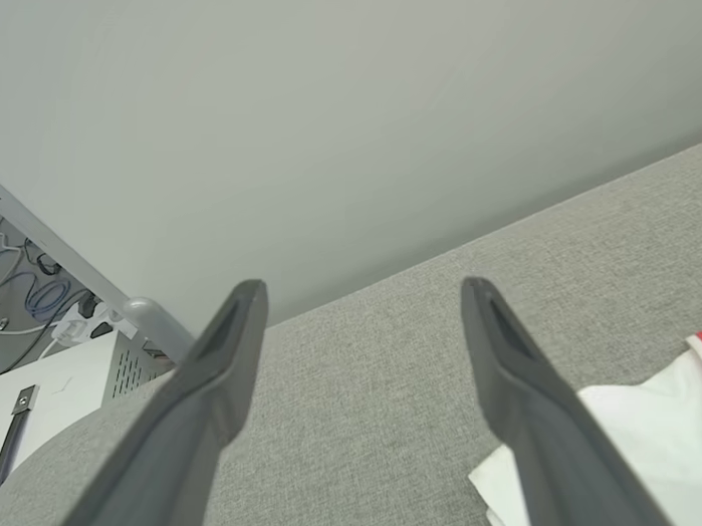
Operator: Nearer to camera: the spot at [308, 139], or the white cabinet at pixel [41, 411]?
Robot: the spot at [308, 139]
